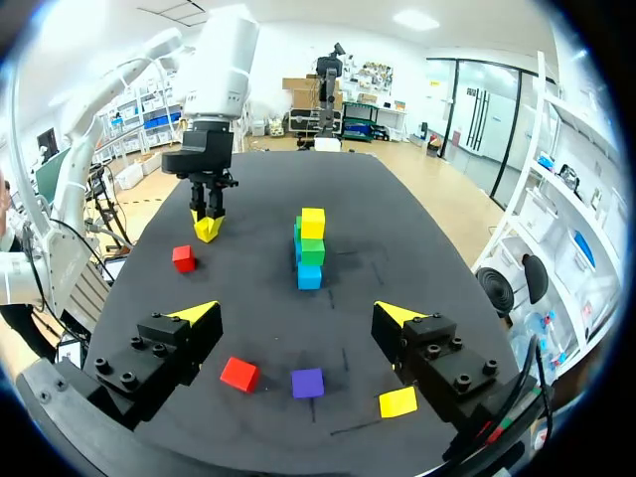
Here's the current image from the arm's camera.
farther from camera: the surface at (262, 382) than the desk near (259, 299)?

No

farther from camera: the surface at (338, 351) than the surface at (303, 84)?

No

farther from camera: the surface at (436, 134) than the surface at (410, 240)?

Yes

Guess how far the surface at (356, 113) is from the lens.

3.65 meters

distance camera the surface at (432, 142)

3.36 meters

